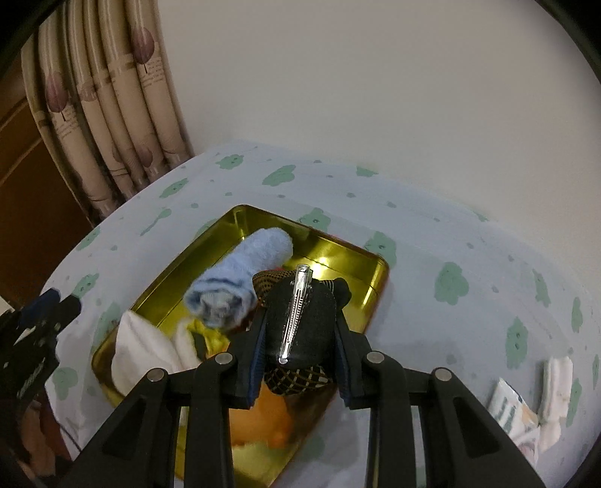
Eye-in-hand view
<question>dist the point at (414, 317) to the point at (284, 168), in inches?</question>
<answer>12 in</answer>
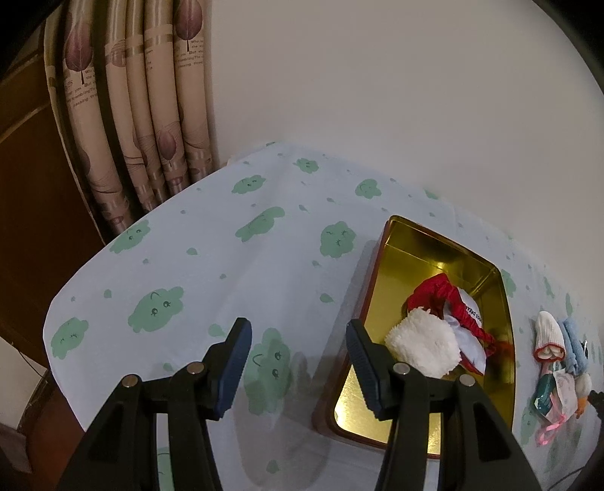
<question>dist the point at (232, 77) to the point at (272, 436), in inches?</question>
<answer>27 in</answer>
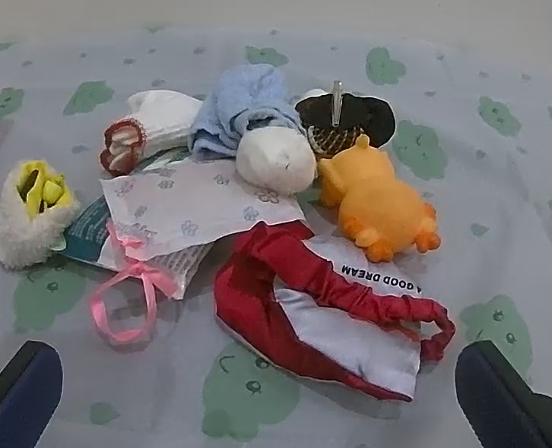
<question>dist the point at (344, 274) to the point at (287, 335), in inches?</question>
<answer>2 in</answer>
